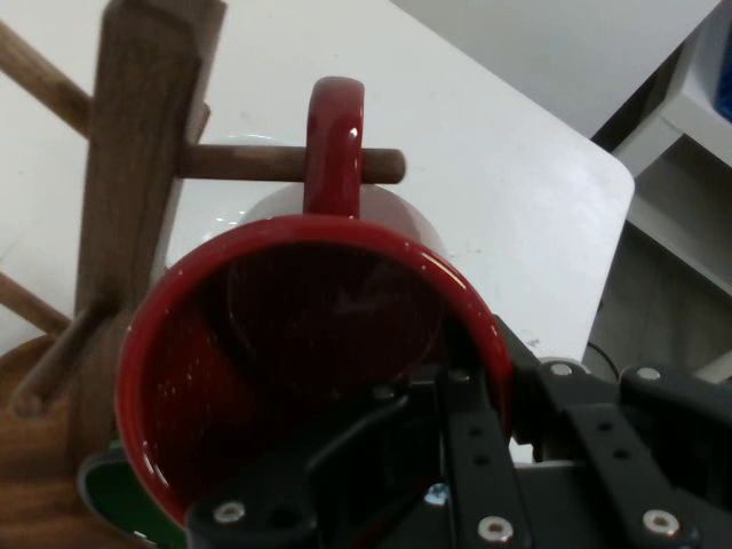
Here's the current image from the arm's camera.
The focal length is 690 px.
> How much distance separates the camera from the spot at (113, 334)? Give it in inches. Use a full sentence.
The camera is separated from the spot at (113, 334) by 9.7 in.
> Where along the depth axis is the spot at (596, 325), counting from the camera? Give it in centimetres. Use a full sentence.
The camera is separated from the spot at (596, 325) by 153.0 cm.
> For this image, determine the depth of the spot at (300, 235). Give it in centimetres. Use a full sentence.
The spot at (300, 235) sits 15.0 cm from the camera.
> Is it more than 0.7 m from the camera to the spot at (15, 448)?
no
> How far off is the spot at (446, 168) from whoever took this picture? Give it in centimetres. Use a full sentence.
From where the picture was taken, the spot at (446, 168) is about 65.8 cm away.
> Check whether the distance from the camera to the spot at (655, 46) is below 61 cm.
no
